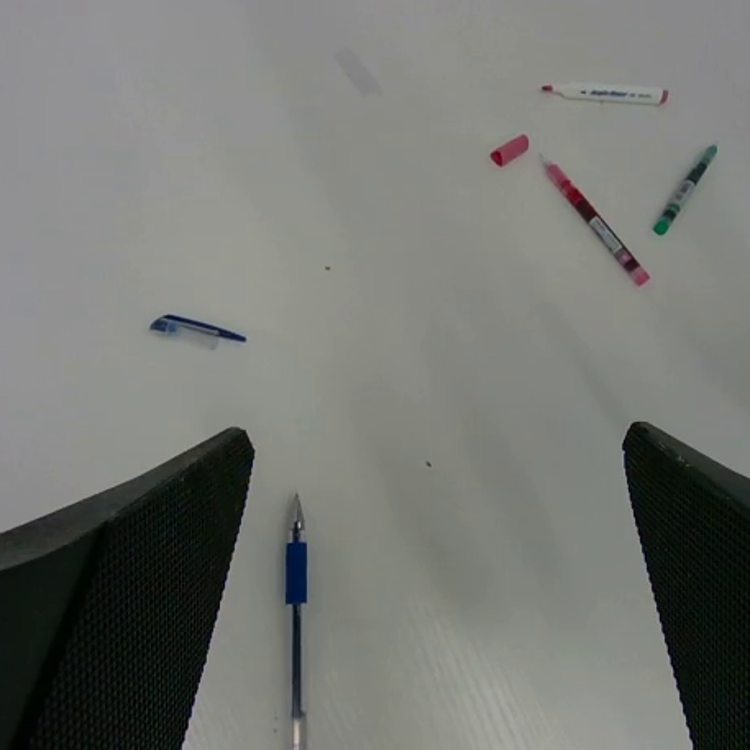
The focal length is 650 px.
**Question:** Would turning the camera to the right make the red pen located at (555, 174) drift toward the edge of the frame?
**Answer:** no

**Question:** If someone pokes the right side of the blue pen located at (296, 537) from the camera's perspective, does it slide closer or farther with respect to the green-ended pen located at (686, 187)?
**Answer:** farther

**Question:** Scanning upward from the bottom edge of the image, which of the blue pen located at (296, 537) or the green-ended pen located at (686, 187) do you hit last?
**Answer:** the green-ended pen

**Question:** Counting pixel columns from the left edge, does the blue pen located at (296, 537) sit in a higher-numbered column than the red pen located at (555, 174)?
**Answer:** no

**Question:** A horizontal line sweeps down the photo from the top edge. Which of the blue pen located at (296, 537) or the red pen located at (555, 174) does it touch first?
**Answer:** the red pen

